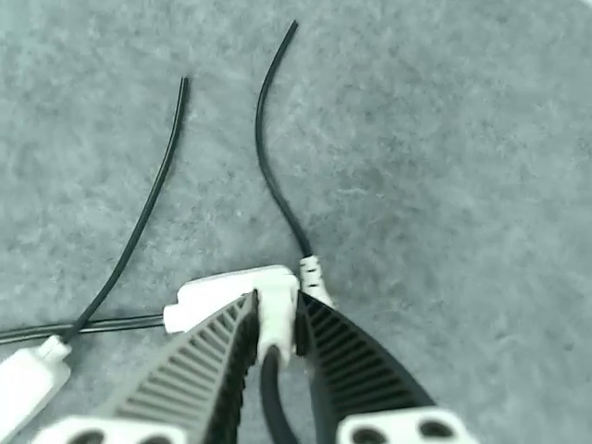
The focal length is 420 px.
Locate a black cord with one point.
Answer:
(262, 155)

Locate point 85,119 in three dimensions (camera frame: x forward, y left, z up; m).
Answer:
(0.180, 0.090, 0.044)

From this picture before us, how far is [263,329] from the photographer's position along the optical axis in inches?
4.57

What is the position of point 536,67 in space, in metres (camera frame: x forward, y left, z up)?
(0.257, -0.148, 0.096)

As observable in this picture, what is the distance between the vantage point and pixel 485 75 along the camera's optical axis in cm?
24.5

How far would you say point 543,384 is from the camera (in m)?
0.253

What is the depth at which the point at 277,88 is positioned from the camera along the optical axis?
207 mm

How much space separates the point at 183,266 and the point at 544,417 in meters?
0.232

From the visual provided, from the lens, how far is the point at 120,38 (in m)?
0.185

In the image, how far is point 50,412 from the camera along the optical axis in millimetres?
174

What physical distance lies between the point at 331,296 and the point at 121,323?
0.323 ft

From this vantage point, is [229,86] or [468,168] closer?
[229,86]

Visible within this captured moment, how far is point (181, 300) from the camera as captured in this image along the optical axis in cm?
17.7

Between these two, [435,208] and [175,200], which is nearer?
[175,200]

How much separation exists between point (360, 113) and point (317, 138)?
28 mm

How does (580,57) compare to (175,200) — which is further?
(580,57)

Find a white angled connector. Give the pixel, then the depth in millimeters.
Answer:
[223,296], 174 millimeters

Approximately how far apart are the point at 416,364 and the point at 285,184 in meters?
0.120

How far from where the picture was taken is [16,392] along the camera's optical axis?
0.152 metres
